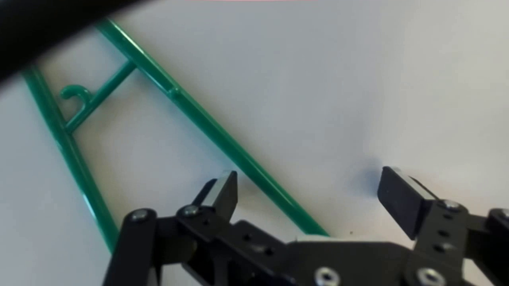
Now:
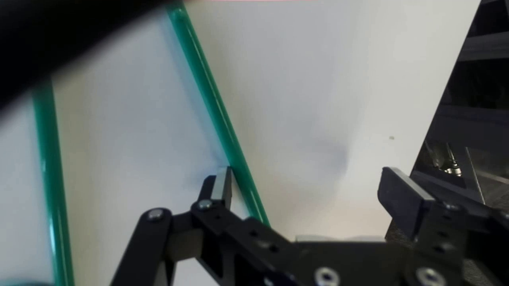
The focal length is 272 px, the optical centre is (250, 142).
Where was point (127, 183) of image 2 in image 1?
[380, 117]
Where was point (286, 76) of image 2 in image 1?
out of view
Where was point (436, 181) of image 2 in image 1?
out of view
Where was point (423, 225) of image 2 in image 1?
on the gripper
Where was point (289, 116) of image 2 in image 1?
out of view
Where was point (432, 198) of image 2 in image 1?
on the gripper
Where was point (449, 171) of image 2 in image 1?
out of view
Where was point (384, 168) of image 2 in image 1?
on the gripper
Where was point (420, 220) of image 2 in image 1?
on the gripper
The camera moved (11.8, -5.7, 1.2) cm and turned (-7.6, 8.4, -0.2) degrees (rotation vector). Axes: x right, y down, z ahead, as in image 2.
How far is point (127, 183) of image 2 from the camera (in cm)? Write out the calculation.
In image 1: (380, 117)
Lens distortion: small
With the camera's turn undone = (380, 117) rotated by (7.6, -8.4, 0.2) degrees = (336, 83)
Disparity in x = 336 - 127 = 209 px
Pixels from centre = 336 - 250 = 86 px
Depth = (focal length * move right - pixels from centre * move ahead) / disparity = (272 * 11.8 - 86 * 1.2) / 209 = (3209.6 - 103.2) / 209 = 3106.4 / 209 = 14.9 cm
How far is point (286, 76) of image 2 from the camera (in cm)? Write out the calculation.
In image 1: out of view, so can't triangulate
Depth: about 15.2 cm
